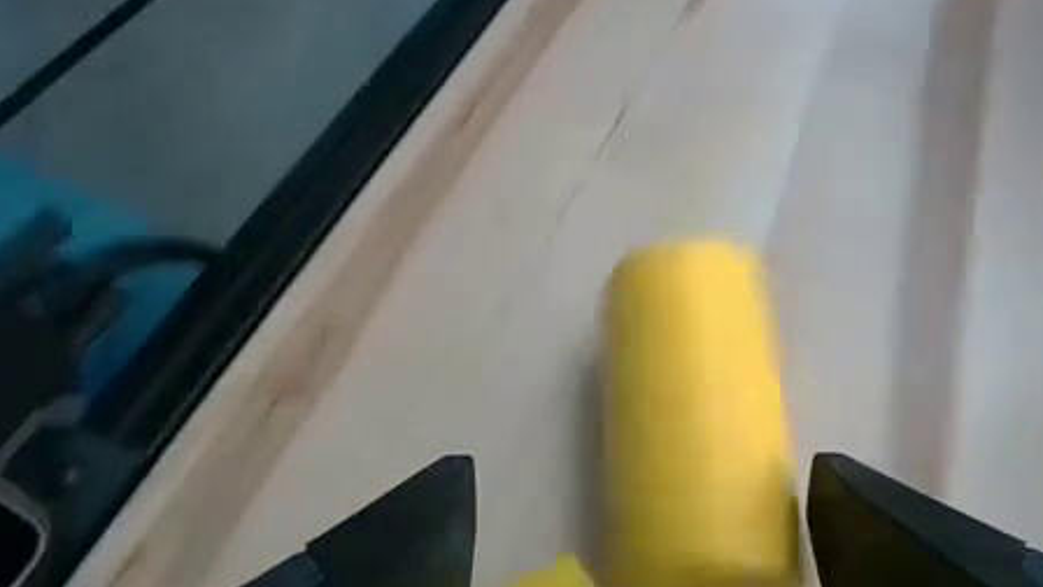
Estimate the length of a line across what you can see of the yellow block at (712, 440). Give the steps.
Real size ≈ 2.8 cm
Edges: (606, 446), (787, 437)
Size in the image = √((787 - 606)² + (446 - 437)²) = 181 px
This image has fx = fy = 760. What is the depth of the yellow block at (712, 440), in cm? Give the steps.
Distance from the camera = focal length · real size / size in the image = 760 · 2.8 / 181 = 11.8 cm
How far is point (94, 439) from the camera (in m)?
0.147
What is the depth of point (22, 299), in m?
0.125
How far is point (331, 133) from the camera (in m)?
0.202
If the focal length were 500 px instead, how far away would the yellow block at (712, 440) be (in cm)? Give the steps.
Distance from the camera = focal length · real size / size in the image = 500 · 2.8 / 181 = 7.7 cm
